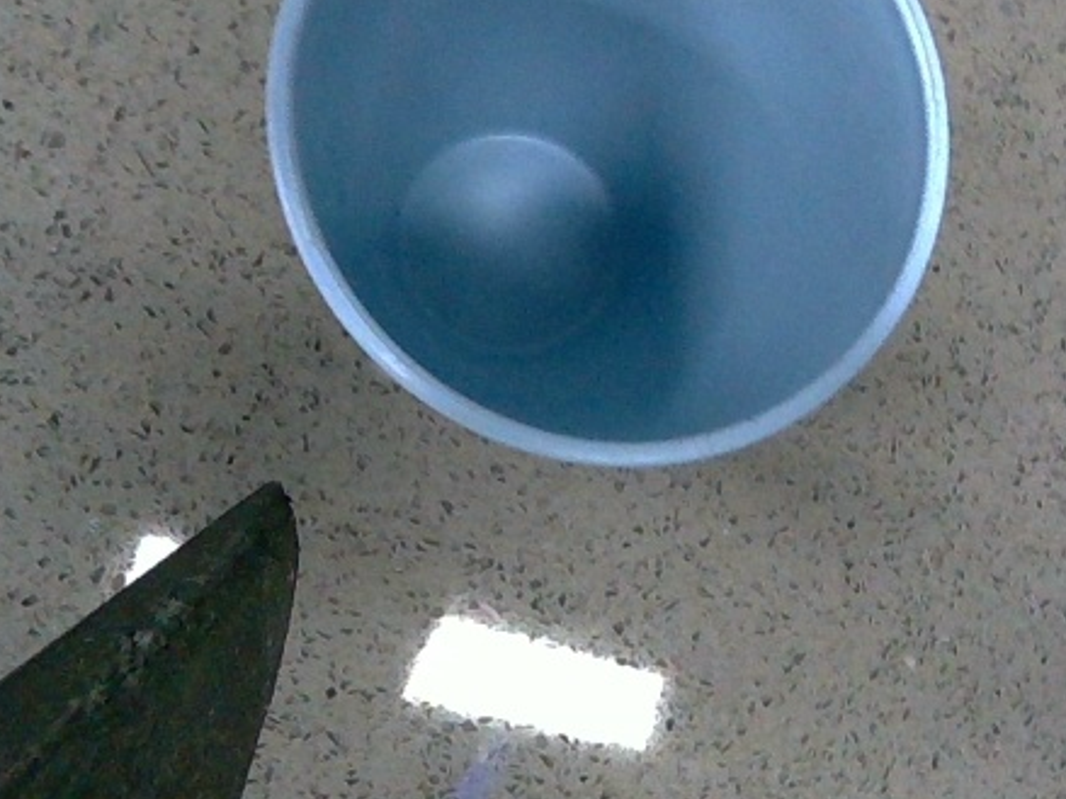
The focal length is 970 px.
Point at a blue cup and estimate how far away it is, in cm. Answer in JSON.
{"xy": [608, 115], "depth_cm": 19.0}
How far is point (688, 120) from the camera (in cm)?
17.3
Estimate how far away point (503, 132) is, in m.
0.207
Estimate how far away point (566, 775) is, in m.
0.207
